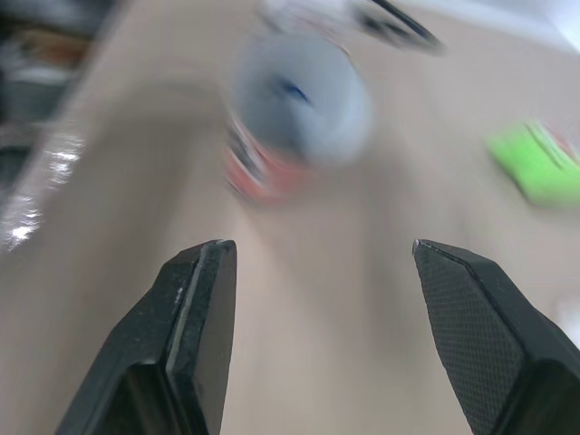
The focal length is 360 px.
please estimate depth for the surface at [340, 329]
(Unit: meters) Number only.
0.241
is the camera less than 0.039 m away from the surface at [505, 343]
Nope
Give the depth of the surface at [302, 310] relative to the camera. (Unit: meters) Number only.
0.245
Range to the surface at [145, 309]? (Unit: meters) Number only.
0.064
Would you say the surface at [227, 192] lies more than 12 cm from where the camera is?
Yep
